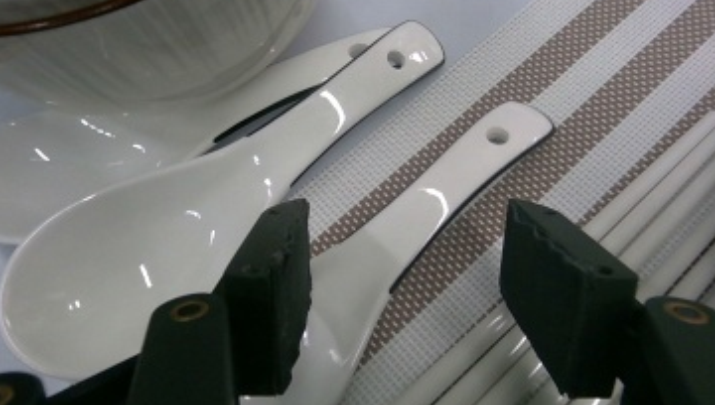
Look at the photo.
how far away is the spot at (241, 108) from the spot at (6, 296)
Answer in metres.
0.071 m.

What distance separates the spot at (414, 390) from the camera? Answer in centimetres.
10.3 cm.

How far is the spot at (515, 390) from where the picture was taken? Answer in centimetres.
10.0 cm.

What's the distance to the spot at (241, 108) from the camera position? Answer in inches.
4.9 in.

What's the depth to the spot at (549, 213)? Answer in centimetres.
8.4 cm.

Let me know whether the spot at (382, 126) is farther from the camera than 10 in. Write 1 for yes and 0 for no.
0

